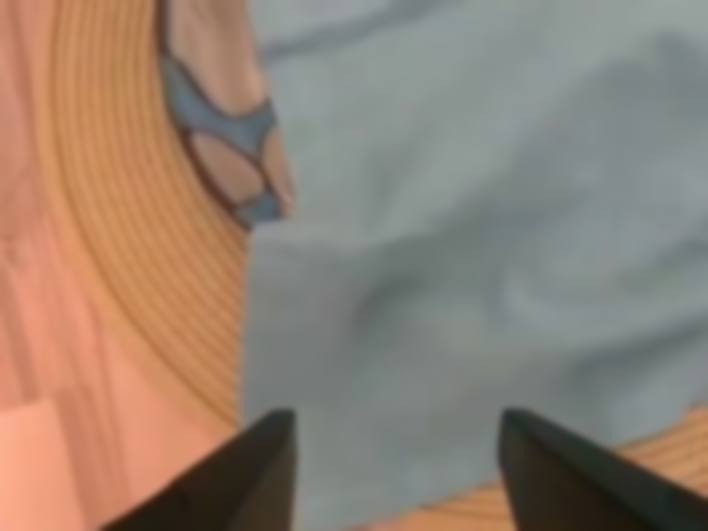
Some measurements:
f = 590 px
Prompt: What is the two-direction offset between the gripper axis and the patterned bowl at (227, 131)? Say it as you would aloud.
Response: Left: five centimetres; up: five centimetres.

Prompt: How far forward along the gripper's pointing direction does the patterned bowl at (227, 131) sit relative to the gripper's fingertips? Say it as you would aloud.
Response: Thirteen centimetres.

